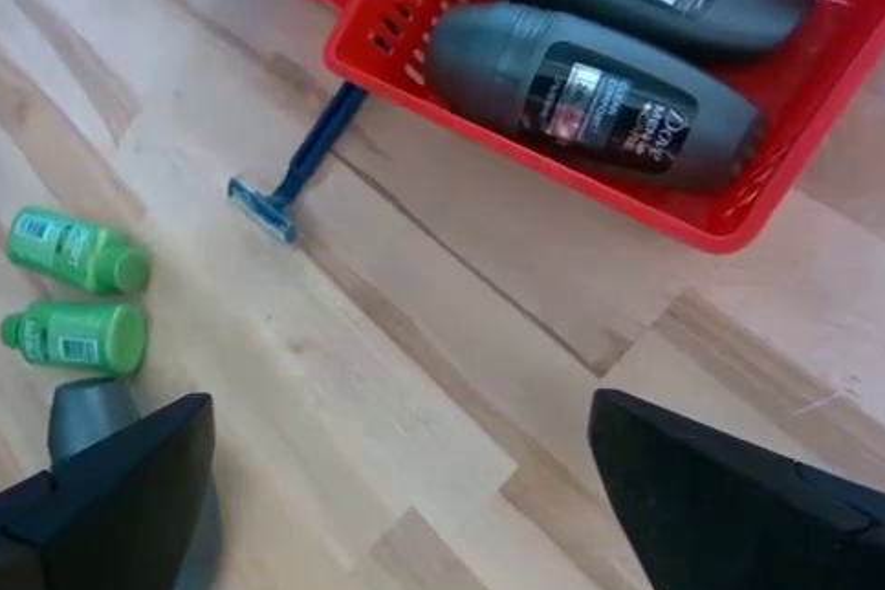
What lateral correction lines the TCP up with the green bottle at (x=83, y=253)? [cm] Answer in JSON. Count right as positive.
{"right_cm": -15.7}

Must the jaws be moved left so they line up with the black bottle at (x=548, y=77)? Answer in JSON.
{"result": false}

Ignoring left-right and up-down, how far ahead of the fingers along the gripper's pointing direction is the green bottle at (x=83, y=253)? [cm] Answer in JSON.
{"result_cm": 21.1}

In the gripper's frame of reference, is the black bottle at (x=548, y=77) up or down from the jaws' axis, and how much? [cm] Answer in JSON. Use signs: + is up.
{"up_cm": 6.3}

tcp to the black bottle at (x=548, y=77) along the approach axis, how far
[cm] Answer in JSON.
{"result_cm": 11.1}

